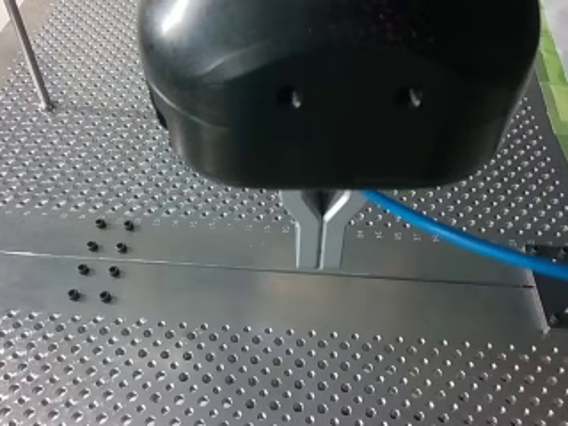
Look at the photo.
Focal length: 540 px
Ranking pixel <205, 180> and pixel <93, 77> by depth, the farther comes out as pixel <93, 77>.
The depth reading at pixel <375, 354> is 19 inches.
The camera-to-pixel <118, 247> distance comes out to 22 inches.
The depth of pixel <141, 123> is 27 inches.
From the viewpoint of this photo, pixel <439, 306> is 20 inches away.
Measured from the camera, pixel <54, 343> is 19 inches away.
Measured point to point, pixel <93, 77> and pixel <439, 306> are 22 inches apart.
